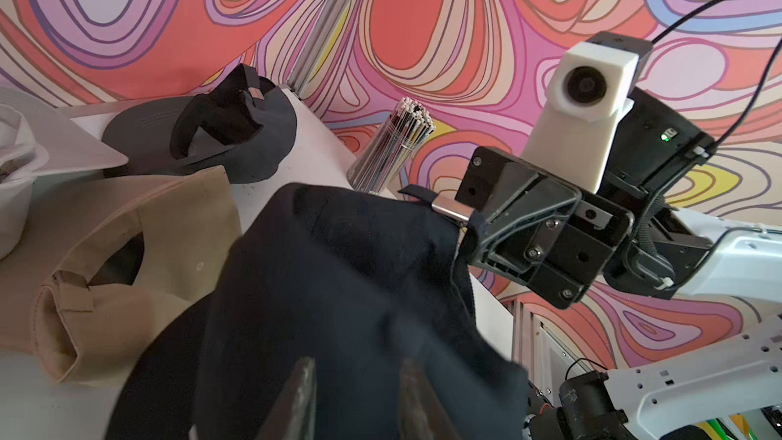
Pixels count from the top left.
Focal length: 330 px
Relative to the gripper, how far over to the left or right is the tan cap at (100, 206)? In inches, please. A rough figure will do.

left: 10 in

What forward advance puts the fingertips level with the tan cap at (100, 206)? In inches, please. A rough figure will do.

8 in

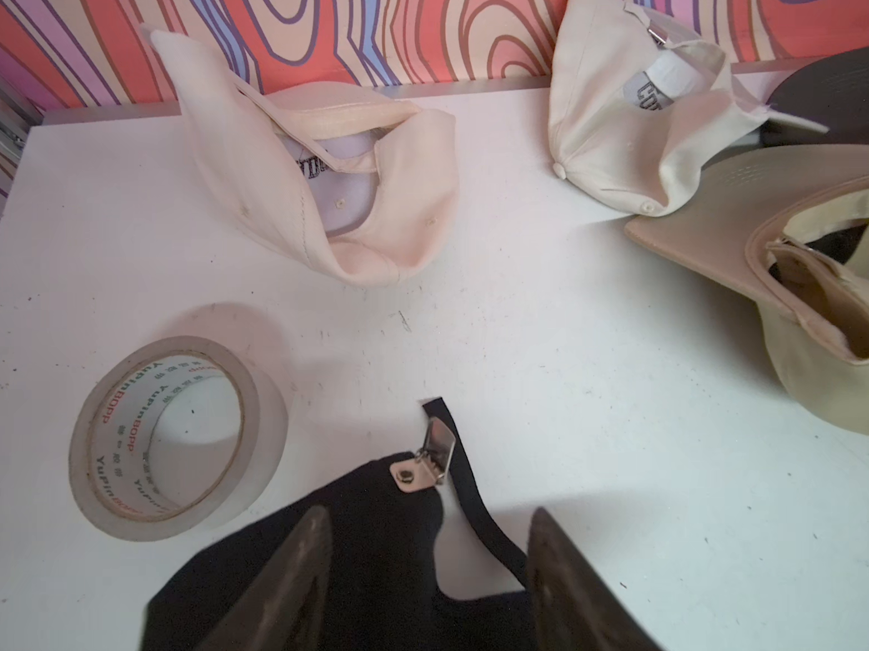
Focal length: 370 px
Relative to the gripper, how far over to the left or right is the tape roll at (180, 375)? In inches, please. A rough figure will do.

left: 6 in

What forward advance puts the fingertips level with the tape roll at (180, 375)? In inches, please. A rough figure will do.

5 in

